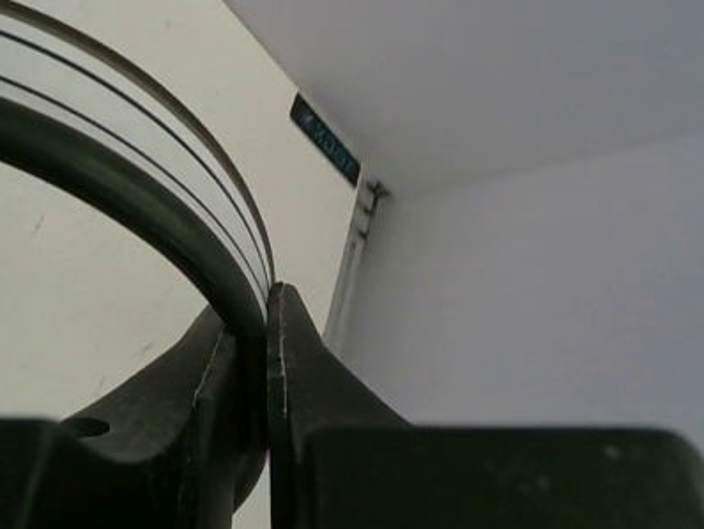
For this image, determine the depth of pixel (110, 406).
About 8.1 cm.
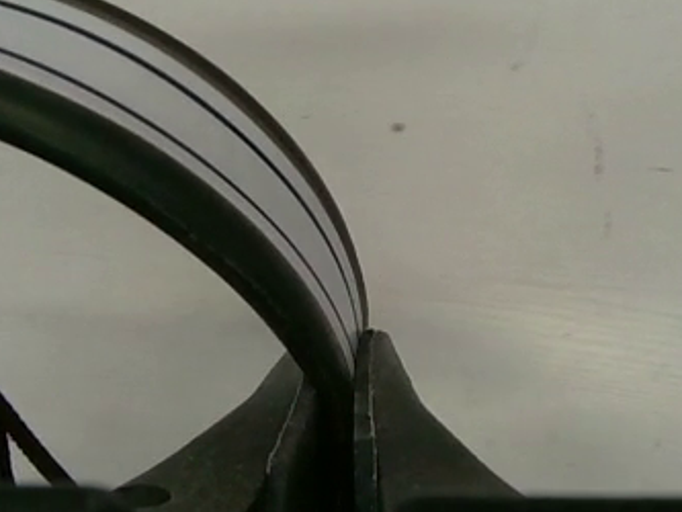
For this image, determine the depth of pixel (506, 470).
About 40.6 cm.
